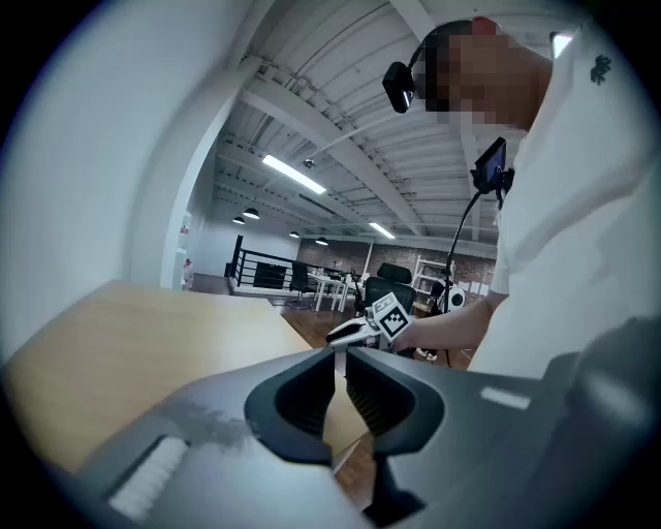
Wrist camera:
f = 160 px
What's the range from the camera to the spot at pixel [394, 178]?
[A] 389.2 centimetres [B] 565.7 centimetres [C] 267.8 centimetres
[C]
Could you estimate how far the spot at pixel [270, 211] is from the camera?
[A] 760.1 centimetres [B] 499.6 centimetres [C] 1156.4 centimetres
[B]
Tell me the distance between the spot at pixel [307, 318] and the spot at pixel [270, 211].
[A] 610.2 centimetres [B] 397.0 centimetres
[B]
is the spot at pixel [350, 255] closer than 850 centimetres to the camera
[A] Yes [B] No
[A]
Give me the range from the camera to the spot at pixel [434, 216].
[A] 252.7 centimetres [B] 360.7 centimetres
[B]
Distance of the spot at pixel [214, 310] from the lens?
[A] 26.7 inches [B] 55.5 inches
[A]
